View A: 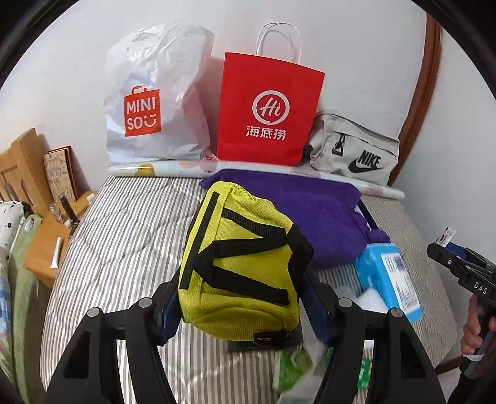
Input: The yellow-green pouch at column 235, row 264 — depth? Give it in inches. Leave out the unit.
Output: 3.9
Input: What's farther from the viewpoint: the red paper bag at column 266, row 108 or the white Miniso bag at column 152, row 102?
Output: red paper bag
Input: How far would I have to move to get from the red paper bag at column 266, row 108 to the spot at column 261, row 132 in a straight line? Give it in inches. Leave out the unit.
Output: 2.4
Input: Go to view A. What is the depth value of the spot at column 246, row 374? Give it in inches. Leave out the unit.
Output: 6.8
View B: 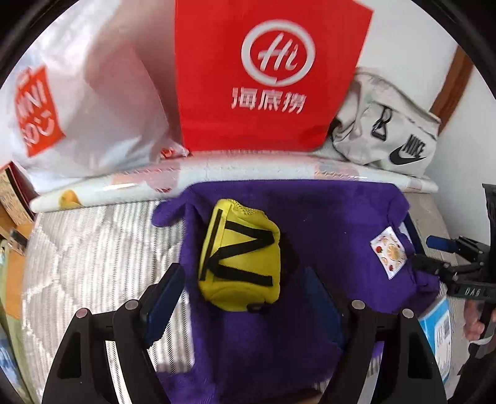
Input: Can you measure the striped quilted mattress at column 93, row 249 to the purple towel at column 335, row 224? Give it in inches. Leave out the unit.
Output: 12.1
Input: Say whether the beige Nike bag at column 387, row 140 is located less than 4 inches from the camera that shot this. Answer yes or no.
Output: No
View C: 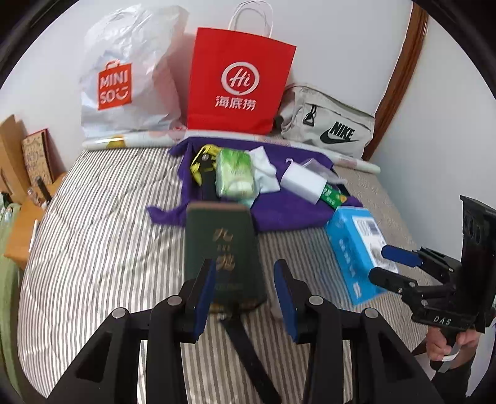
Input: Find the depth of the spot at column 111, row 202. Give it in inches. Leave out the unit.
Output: 10.4
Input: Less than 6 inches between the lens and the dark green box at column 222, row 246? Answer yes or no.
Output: No
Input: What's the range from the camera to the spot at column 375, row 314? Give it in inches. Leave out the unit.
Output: 2.4
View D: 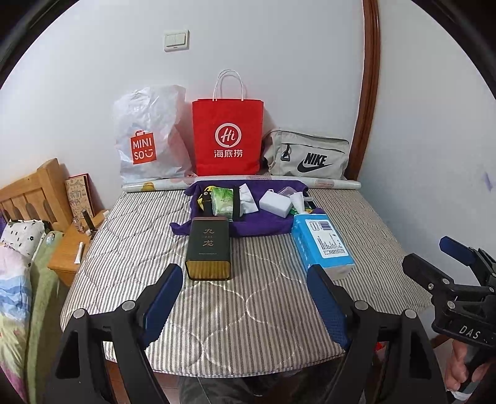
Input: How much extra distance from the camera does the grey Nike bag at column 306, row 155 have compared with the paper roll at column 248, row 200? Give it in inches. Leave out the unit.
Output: 5.0
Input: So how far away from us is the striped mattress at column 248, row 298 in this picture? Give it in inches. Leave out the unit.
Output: 12.8
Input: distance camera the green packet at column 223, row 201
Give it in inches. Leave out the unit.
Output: 18.0
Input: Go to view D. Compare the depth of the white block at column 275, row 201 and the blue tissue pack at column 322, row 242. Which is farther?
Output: white block
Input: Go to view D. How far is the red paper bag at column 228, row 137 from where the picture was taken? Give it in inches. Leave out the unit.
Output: 23.0
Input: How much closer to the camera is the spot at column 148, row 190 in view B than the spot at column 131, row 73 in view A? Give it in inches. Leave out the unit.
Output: 2.1
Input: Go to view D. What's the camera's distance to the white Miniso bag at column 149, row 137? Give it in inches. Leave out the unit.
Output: 19.2
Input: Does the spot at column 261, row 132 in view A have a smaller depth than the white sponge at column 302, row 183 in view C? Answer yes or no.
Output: No
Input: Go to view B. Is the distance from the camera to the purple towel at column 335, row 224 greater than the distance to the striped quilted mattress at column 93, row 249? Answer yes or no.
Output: Yes
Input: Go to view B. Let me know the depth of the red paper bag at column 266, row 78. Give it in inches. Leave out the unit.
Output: 7.0
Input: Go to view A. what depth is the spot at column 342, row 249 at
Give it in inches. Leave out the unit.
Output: 11.7
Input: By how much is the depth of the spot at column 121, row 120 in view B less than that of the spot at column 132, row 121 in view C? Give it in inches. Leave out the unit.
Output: 6.5
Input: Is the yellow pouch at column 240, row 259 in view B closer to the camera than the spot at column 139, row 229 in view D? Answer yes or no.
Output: Yes
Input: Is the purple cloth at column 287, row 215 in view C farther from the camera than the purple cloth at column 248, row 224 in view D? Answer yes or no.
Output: No
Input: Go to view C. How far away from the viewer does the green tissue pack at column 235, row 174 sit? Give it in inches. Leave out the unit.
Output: 11.0
